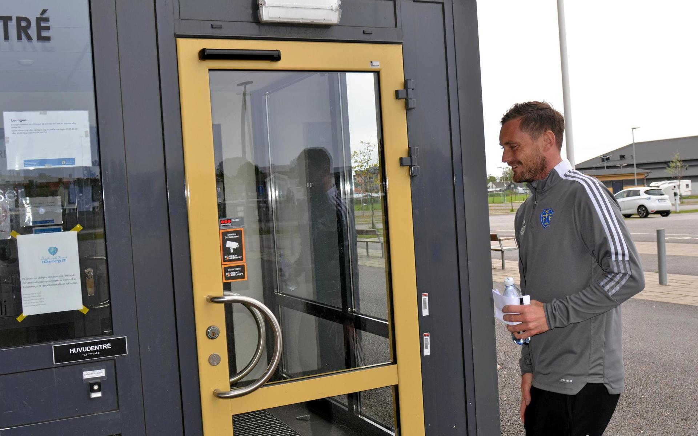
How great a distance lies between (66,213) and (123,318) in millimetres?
479

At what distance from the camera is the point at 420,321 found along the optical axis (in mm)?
2939

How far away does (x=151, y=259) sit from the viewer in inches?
97.3

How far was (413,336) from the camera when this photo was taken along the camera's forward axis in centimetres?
292

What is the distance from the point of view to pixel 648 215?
2972 centimetres

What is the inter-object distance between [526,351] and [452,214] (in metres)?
0.75

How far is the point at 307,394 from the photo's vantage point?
2.73 metres

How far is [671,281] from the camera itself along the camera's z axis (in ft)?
35.3

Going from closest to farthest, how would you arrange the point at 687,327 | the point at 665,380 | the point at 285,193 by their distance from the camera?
1. the point at 285,193
2. the point at 665,380
3. the point at 687,327

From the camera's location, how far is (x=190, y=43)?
2.54m

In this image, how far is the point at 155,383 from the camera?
2.48 m

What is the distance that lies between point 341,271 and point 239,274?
1.69ft

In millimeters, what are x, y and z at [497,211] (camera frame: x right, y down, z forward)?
(12261, -554, 49188)

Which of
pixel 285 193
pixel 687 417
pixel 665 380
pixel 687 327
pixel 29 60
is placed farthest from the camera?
pixel 687 327

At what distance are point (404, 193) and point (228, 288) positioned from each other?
3.11ft

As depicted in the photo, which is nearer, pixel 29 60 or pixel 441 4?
pixel 29 60

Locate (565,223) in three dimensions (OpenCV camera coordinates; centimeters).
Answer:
(91, 3, 252)

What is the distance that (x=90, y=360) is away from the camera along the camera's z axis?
2.40 m

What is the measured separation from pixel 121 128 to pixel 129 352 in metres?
0.92

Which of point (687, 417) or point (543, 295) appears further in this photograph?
point (687, 417)

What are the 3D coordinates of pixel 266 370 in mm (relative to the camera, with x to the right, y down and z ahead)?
(-355, 658, 2572)

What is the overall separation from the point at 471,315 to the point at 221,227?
134cm

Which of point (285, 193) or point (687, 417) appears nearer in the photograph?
point (285, 193)
